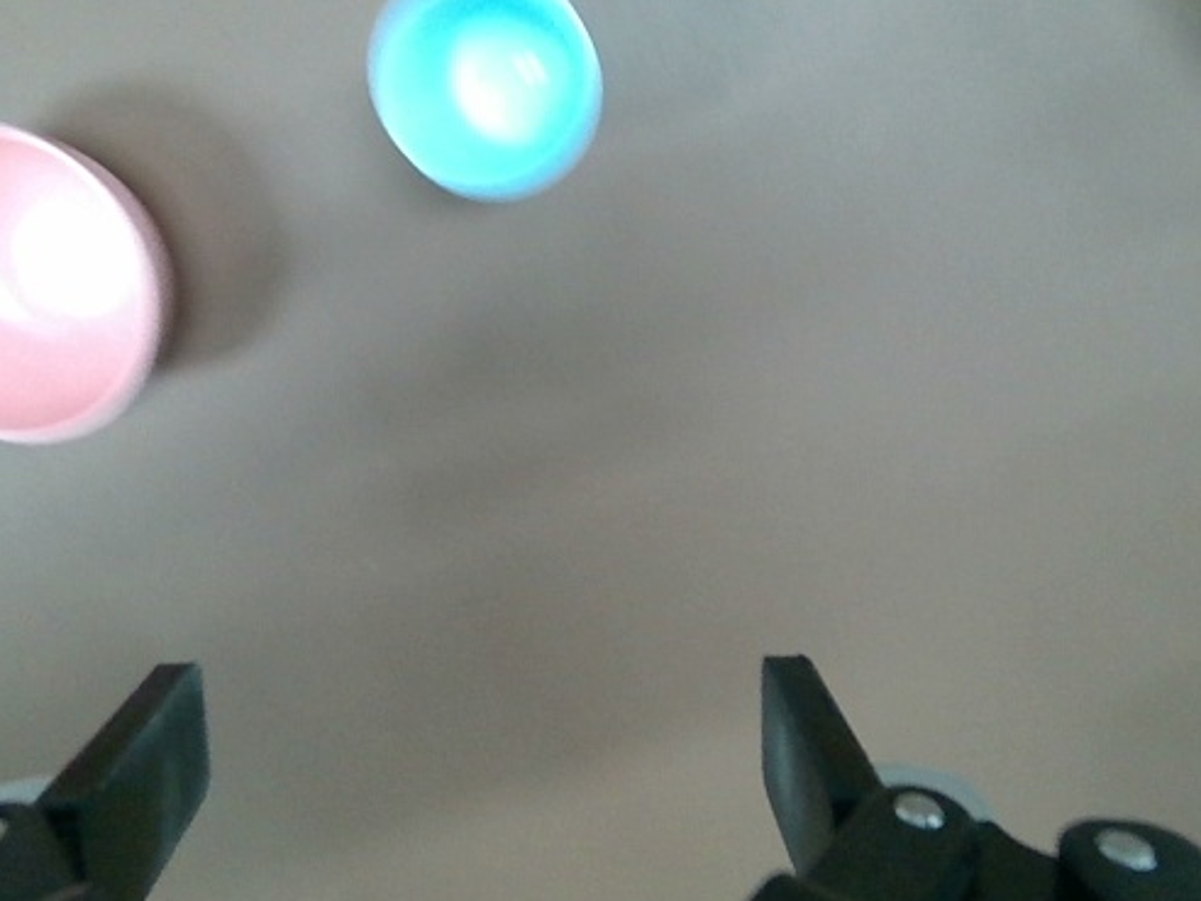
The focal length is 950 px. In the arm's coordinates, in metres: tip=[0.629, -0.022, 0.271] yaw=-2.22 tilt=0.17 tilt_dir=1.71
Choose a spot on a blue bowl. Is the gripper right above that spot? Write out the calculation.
Blue bowl: pixel (482, 67)
Going straight down, the gripper lands at: (591, 320)
Offset right in the image ≈ -0.045 m
Offset up in the image ≈ 0.110 m
Image right, in the arm's axes = (cos(yaw), sin(yaw)) = (cos(-2.22), sin(-2.22)) = (-0.605, -0.797)
Image up, in the arm's axes = (-sin(yaw), cos(yaw)) = (0.797, -0.605)
Move = offset right * image right + offset up * image up = -0.045 * (-0.605, -0.797) + 0.110 * (0.797, -0.605) = (0.115, -0.031) m
Target = tip + move = (0.629, -0.022) + (0.115, -0.031) = (0.744, -0.053) m
Distance to move = sqrt(0.115^2 + (-0.031)^2) = 0.119 m
Lined up (within 0.02 m)? 0.119 >= 0.02, so no
